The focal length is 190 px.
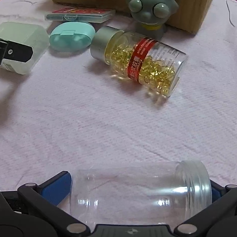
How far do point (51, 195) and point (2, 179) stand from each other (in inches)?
3.94

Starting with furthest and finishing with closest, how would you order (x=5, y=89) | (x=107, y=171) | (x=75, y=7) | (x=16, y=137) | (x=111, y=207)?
(x=75, y=7) → (x=5, y=89) → (x=16, y=137) → (x=107, y=171) → (x=111, y=207)

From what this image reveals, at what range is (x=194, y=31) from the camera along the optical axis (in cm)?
21.1

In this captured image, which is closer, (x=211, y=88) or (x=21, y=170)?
(x=21, y=170)

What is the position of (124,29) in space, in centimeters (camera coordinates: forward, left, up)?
(23.1, -0.6, 11.9)

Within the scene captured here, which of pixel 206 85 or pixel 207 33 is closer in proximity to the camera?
pixel 206 85

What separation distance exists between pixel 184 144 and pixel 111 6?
8.40 inches

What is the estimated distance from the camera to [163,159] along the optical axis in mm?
160

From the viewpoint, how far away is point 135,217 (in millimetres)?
124

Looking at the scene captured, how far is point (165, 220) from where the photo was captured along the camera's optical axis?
11.7 centimetres

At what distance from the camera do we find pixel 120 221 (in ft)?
0.406

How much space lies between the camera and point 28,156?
0.169m

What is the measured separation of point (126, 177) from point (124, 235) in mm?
88

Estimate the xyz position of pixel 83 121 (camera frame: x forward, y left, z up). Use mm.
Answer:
(180, 34, -3)

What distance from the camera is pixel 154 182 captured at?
0.131m

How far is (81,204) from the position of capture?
132 millimetres

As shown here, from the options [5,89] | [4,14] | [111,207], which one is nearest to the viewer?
[111,207]

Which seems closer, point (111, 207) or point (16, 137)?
point (111, 207)

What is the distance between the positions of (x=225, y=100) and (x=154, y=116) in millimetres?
83

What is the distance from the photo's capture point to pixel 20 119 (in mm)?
186

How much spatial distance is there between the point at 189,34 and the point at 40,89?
7.86 inches

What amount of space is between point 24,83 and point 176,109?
0.177m

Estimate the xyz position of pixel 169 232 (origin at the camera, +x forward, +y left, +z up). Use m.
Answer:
(0.052, -0.016, -0.038)
